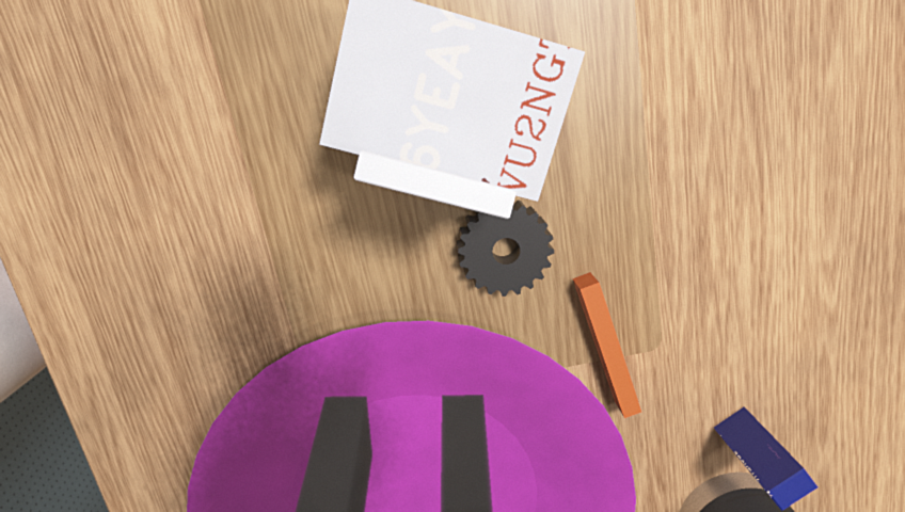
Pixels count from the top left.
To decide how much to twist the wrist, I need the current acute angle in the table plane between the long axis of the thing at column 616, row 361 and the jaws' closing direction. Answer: 69 deg
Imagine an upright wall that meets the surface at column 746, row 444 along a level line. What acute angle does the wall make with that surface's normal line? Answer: 90 deg
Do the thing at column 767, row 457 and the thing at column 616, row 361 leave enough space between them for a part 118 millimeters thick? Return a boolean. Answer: false
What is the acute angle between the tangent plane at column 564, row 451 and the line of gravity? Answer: 68 deg
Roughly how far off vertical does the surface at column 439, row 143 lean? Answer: 90 deg
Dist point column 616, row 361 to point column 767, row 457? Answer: 95 millimeters
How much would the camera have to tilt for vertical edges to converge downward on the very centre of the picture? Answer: 17 deg
